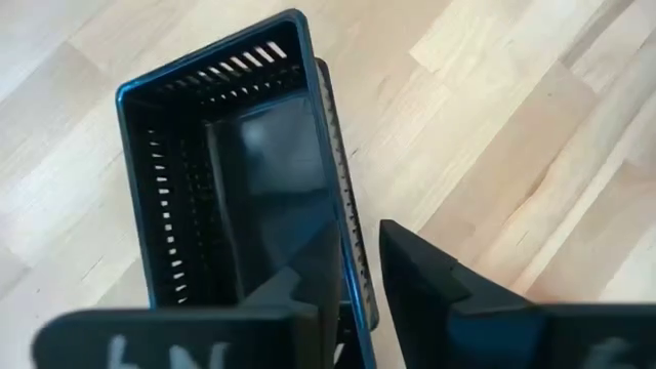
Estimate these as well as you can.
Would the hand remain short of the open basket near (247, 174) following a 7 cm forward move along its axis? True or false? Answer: true
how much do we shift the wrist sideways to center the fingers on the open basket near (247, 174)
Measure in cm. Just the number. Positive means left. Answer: 6.3
